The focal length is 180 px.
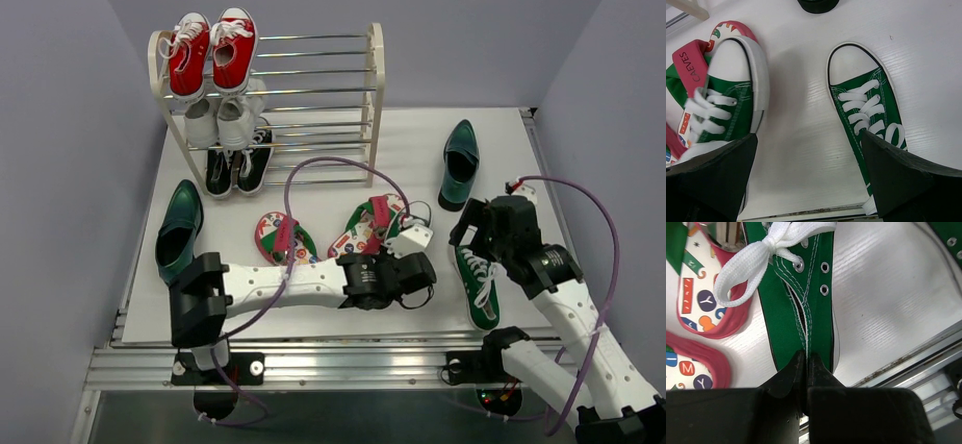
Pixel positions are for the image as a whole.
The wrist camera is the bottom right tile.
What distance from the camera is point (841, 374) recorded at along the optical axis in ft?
0.861

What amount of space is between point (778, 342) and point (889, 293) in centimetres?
17.8

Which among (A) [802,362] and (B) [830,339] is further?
(B) [830,339]

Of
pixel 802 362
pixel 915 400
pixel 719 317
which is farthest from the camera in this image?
pixel 719 317

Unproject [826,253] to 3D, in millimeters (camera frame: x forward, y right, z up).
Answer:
(142, 9, 65)

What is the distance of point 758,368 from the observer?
0.268 m

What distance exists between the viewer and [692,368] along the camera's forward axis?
234 mm

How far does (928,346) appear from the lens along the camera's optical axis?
0.826 ft

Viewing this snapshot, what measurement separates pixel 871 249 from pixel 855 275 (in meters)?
0.039

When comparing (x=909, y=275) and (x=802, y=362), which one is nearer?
(x=802, y=362)

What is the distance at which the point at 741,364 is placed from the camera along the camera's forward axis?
0.269 m

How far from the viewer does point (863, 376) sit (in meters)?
0.261

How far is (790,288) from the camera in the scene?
12.5 cm

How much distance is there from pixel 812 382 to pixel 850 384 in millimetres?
194

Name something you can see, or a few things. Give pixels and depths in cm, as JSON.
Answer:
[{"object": "green sneaker", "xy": [809, 291], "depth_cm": 13.2}]

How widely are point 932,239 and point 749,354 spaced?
0.963 feet

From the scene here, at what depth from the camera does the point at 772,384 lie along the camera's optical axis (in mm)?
82

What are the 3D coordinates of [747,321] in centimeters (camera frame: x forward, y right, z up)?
(25.9, -9.7, 2.0)
